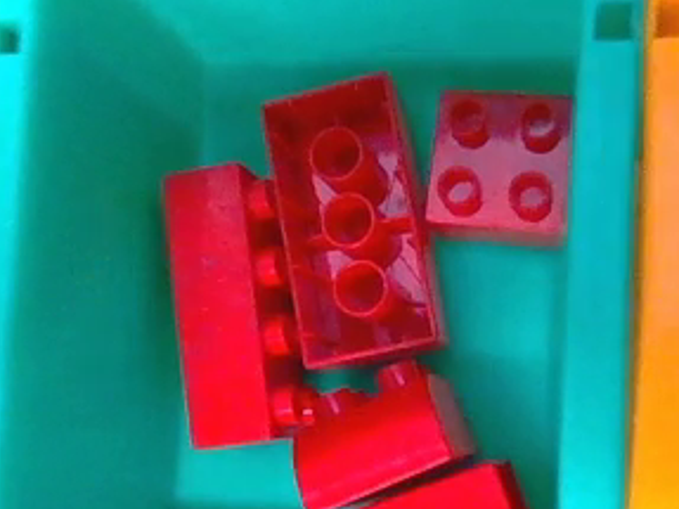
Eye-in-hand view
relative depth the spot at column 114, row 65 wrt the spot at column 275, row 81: -42 mm
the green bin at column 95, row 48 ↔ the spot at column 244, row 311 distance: 63 mm
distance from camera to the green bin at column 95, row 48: 203 mm
